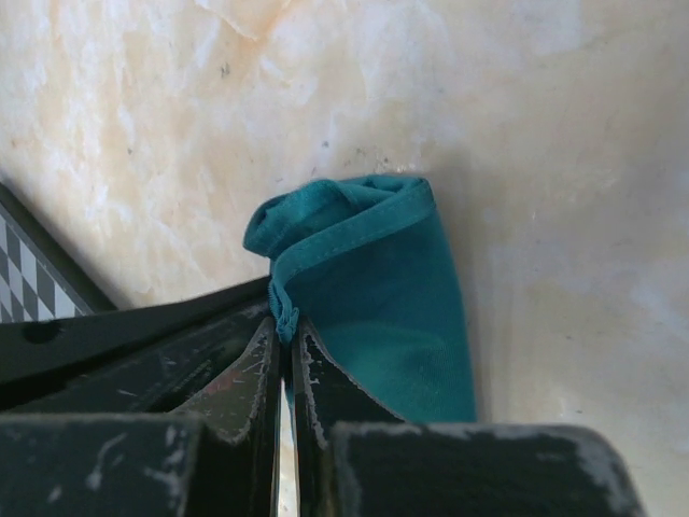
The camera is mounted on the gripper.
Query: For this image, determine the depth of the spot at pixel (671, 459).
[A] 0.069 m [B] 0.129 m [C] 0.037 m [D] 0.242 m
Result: [B] 0.129 m
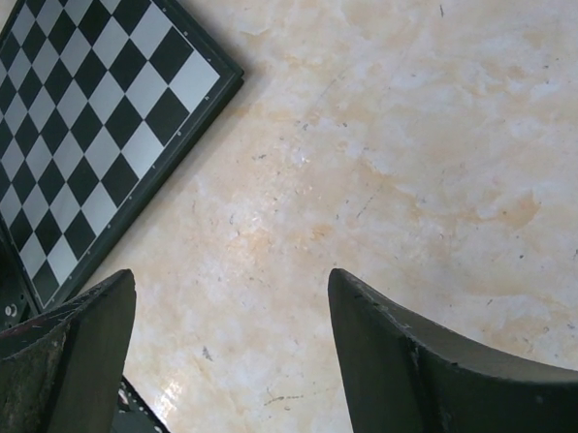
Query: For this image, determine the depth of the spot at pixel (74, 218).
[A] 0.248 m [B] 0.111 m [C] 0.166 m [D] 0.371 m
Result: [D] 0.371 m
